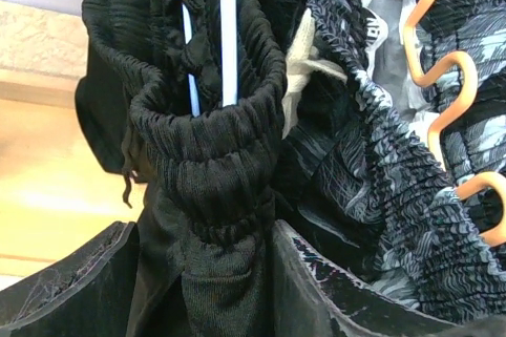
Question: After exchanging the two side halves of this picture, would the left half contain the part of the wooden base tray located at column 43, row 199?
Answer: No

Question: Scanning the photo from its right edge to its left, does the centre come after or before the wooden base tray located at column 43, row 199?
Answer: Before

